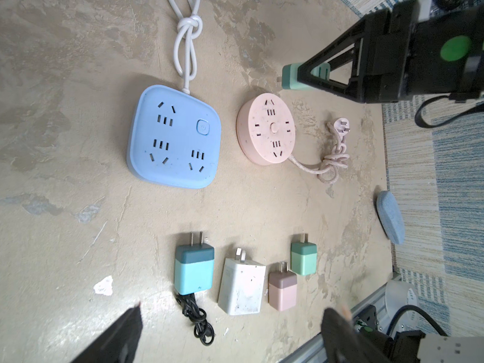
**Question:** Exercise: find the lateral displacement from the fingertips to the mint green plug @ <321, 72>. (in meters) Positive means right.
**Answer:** 0.100

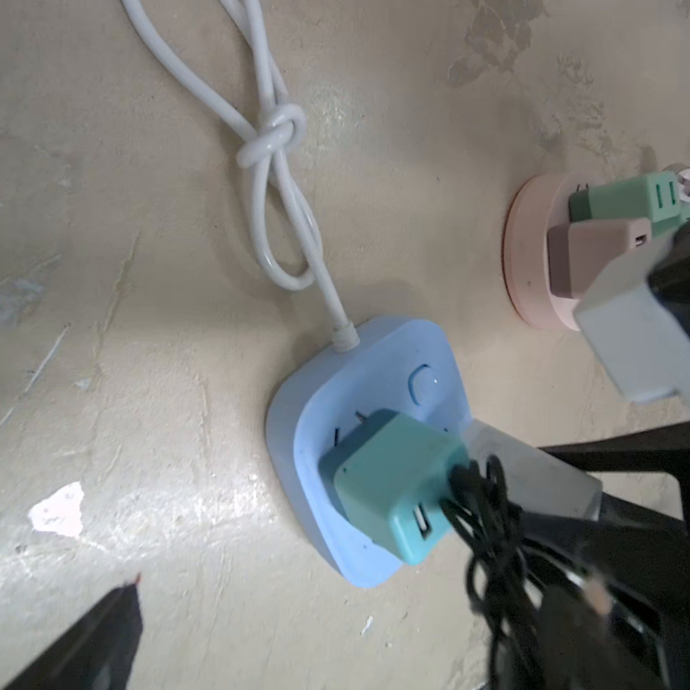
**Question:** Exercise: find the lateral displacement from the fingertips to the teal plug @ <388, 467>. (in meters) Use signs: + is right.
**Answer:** 0.017

